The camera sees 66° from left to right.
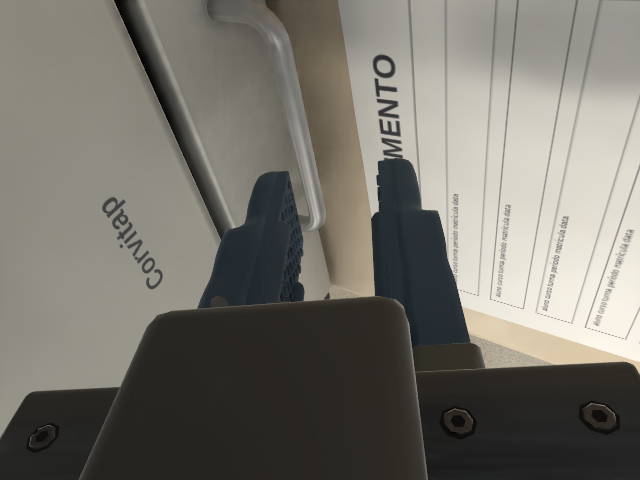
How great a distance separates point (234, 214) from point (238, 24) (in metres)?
0.09

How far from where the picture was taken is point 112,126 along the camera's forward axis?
16.9cm

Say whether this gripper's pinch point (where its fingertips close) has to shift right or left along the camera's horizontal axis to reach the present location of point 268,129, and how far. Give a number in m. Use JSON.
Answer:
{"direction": "left", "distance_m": 0.032}

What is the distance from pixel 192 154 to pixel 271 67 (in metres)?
0.06

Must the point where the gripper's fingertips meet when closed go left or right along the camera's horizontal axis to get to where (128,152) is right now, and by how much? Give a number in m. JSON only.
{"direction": "left", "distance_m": 0.076}

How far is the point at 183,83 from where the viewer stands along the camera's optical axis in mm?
190

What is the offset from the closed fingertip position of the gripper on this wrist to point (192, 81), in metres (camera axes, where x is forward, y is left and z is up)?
(0.036, 0.056, 0.051)

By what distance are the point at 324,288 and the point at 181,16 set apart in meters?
0.22

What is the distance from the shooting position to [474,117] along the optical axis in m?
0.21

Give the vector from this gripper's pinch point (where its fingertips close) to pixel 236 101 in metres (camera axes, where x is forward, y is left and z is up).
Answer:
(0.062, 0.043, 0.050)

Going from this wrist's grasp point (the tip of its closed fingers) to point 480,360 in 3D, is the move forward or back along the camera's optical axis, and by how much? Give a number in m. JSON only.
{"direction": "back", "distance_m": 0.075}

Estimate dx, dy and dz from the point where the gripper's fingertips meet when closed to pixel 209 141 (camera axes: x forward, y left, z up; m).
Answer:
(0.054, 0.054, 0.031)

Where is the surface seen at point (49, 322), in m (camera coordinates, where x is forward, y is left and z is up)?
(0.169, 0.093, -0.028)

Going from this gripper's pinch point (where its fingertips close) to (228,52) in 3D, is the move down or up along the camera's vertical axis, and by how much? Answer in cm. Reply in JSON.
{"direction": "up", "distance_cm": 6.7}

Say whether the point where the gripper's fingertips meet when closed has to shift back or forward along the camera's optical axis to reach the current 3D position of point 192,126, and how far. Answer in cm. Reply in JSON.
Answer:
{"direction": "forward", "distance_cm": 4.4}

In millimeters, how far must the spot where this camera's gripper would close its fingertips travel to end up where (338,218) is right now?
160

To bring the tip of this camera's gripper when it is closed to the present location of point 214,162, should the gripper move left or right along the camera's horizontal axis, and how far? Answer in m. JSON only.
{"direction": "left", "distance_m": 0.053}

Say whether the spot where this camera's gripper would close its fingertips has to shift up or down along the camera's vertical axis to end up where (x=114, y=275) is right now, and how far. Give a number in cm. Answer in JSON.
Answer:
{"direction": "down", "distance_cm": 2.6}

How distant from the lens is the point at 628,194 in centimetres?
20.4

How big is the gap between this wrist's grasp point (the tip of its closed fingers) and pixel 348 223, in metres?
0.16
